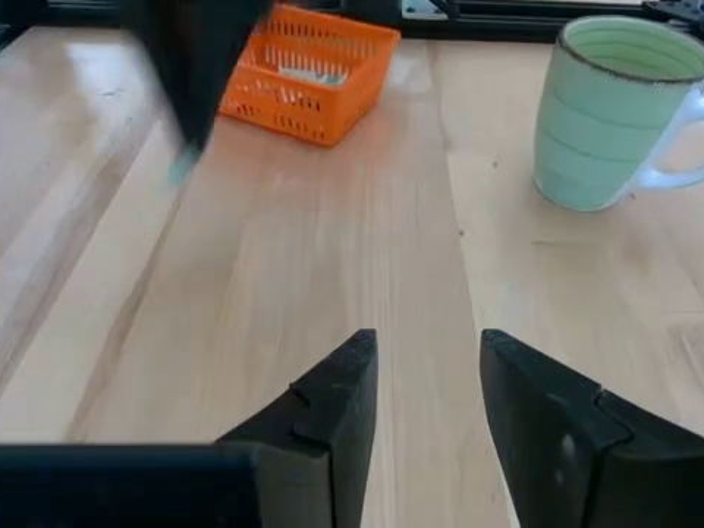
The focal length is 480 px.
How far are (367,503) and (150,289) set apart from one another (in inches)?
6.61

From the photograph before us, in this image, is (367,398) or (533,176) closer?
(367,398)

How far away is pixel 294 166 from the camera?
355 millimetres

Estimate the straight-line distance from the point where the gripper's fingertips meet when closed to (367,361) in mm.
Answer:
26

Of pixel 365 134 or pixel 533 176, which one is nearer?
pixel 533 176

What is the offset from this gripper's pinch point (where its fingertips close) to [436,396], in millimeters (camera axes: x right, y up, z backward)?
(24, -46, -122)

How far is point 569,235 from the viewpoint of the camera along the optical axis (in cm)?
30.5

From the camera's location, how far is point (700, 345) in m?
0.247

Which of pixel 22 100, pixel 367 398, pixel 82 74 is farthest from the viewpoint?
pixel 82 74

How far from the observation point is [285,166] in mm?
355

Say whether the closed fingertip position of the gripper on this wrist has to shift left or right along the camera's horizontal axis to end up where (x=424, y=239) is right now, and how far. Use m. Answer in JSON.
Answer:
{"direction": "right", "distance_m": 0.030}

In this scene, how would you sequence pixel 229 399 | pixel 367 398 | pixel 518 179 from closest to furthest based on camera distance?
1. pixel 367 398
2. pixel 229 399
3. pixel 518 179

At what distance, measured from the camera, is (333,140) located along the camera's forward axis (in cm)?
36.4

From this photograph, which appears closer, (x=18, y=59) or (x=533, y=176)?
(x=533, y=176)

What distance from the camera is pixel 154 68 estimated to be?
0.211 metres

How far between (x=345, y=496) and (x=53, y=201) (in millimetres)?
335

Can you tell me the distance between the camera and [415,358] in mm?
244

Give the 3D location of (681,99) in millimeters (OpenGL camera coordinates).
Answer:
(175, 88, -241)

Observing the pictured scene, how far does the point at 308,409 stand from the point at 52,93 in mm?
469

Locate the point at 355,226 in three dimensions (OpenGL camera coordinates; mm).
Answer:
(3, 24, -311)

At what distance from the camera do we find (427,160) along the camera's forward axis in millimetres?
360

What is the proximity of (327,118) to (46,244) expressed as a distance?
0.656 feet

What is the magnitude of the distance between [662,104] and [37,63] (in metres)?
0.521

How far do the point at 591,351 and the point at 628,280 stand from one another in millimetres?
63

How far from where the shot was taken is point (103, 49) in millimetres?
484

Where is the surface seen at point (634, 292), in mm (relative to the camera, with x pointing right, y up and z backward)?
(169, -17, -272)

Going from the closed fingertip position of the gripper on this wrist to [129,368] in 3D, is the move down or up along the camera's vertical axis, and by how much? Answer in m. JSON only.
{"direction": "down", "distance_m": 0.033}
